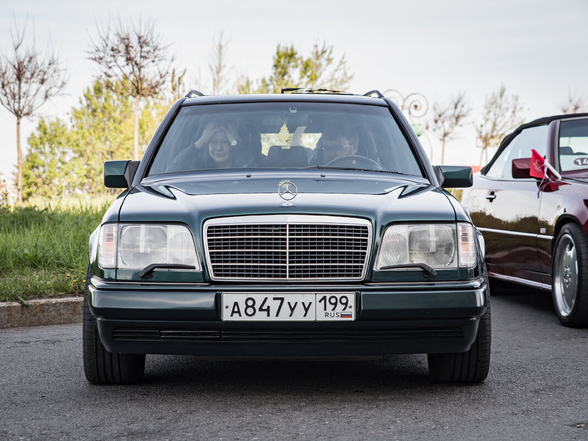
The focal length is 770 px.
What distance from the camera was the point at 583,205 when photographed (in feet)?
19.7

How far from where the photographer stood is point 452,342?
142 inches

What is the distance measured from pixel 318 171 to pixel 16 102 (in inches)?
646

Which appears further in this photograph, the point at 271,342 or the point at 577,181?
the point at 577,181

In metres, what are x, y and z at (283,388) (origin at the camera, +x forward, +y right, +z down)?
(4.01, -0.05, 0.88)

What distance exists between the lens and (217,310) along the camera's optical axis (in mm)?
3454

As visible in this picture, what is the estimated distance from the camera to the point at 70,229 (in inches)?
348

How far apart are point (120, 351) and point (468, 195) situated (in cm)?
570

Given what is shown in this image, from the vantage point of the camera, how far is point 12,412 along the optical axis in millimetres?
3554

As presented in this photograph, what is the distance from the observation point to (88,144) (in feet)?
66.8

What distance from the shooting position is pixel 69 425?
3.31m

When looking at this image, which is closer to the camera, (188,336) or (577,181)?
(188,336)

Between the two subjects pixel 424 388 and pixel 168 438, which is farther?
pixel 424 388

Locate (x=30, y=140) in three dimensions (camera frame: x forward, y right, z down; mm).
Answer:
(19825, -6848, -2066)

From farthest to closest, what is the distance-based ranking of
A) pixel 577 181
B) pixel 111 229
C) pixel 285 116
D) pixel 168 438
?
pixel 577 181 > pixel 285 116 > pixel 111 229 > pixel 168 438

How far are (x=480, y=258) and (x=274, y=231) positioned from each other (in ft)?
3.42

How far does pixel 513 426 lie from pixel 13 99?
58.8 ft

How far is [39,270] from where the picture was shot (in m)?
7.31

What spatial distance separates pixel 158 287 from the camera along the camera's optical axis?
3502mm

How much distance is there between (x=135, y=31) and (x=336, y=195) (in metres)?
16.8

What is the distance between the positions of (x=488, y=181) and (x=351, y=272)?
4826 mm

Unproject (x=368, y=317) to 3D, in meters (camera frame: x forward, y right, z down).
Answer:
(3.47, 0.34, 0.44)

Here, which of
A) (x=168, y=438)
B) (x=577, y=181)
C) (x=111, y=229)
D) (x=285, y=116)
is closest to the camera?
(x=168, y=438)
